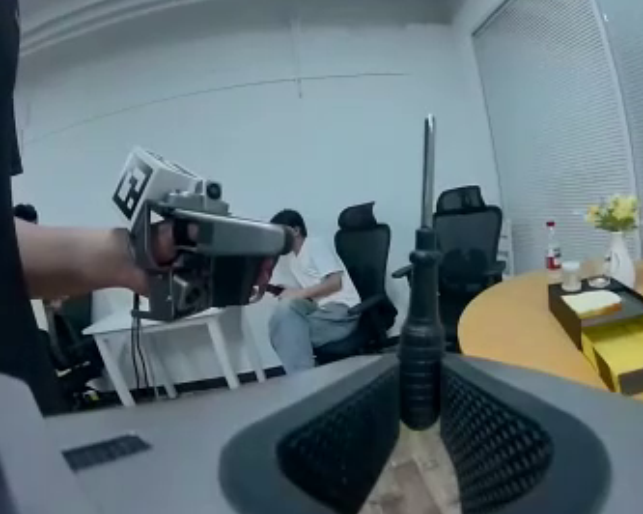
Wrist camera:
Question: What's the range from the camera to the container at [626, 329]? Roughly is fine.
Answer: From the viewpoint of this photo, the container at [626, 329] is 0.4 meters away.

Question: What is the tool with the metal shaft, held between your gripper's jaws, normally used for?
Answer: Turning screws

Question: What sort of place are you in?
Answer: You are in an office-like room with white walls, desks and chairs.

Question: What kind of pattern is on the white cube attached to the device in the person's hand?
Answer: A black-and-white square marker pattern

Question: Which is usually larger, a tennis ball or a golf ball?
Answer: A tennis ball

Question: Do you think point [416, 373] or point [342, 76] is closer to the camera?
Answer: Between point [416, 373] and point [342, 76], the one that comes first in depth is point [416, 373].

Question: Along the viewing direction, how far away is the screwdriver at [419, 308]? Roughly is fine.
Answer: The camera is separated from the screwdriver at [419, 308] by 0.1 meters.

